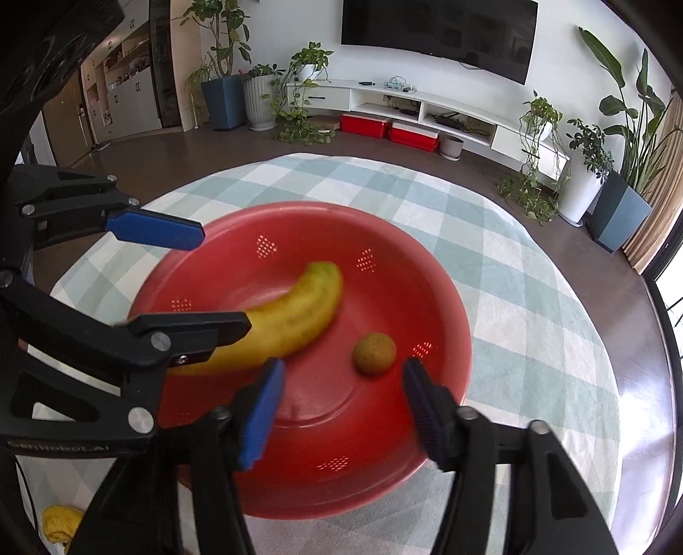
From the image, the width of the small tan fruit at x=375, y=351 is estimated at 28 mm.
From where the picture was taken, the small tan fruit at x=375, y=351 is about 157 mm away.
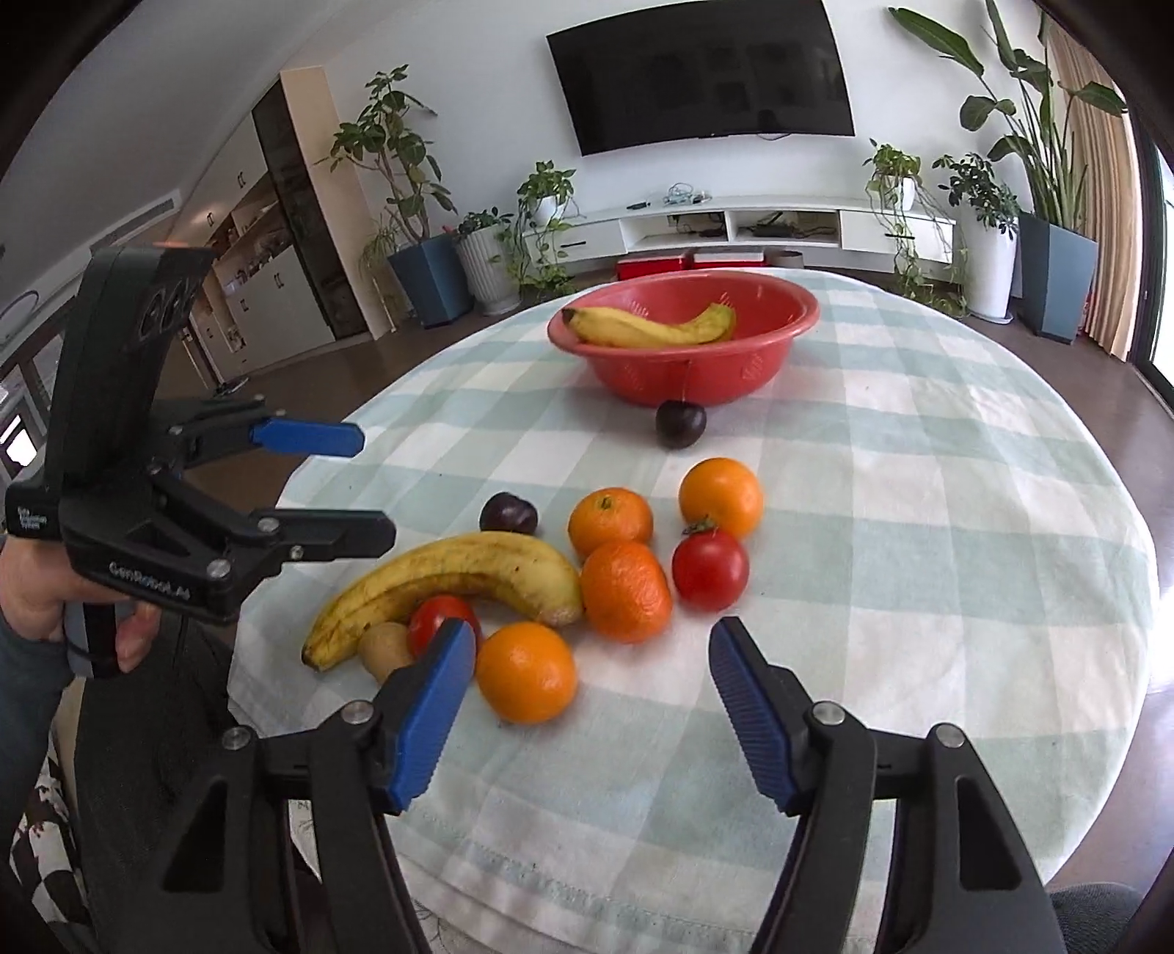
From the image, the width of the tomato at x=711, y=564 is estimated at 30 mm.
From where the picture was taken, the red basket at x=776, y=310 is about 304 mm away.
